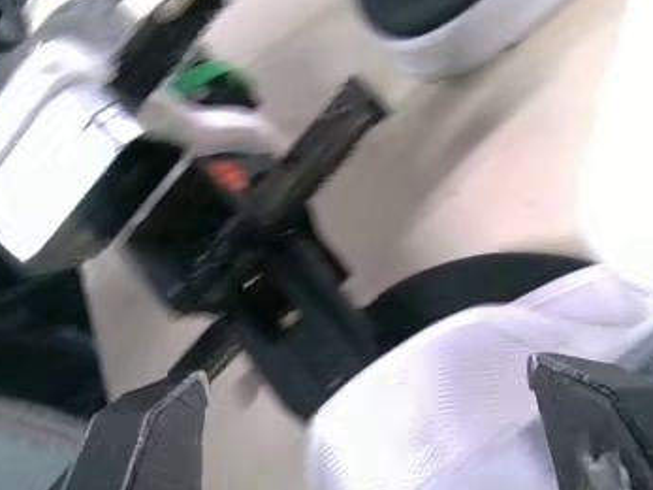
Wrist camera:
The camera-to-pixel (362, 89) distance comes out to 20.0 cm.
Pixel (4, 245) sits 16.7 cm from the camera.
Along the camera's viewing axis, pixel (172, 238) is 20.3 cm out.
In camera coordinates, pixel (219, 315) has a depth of 20.6 cm.
